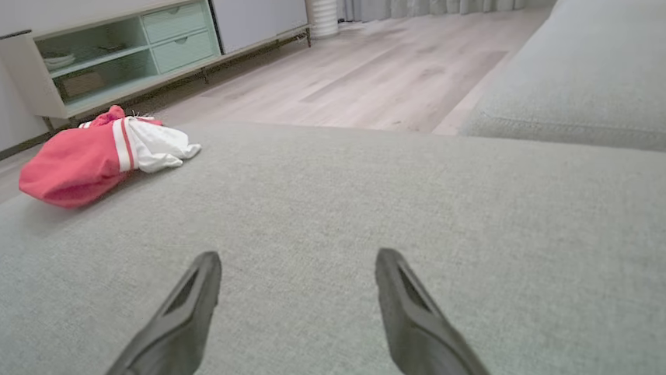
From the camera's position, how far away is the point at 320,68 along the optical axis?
95.10 inches

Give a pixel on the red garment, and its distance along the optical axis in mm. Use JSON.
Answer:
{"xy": [82, 162], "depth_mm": 341}

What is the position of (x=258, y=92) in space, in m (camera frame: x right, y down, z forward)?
(-0.412, -0.519, 2.139)

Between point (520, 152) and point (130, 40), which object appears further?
point (130, 40)

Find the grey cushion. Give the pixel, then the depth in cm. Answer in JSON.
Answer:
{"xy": [455, 201], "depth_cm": 26.5}

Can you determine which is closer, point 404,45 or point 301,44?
point 404,45

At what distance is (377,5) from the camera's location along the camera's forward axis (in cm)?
373.9

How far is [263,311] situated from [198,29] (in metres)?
2.310

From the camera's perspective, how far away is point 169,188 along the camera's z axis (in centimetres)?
34.9

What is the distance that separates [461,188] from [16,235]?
0.388m

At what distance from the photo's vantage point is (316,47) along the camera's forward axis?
9.968 ft

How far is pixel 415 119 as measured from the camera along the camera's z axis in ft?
4.830

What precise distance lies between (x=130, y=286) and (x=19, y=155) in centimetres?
211.4

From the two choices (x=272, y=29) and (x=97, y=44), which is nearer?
(x=97, y=44)

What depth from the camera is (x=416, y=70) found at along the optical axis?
6.774 ft

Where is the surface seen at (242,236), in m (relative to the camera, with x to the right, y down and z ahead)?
(-0.063, 0.034, 0.260)

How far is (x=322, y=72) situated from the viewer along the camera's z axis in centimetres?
230.4

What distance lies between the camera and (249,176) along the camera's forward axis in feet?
1.130

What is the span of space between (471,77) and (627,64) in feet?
4.431
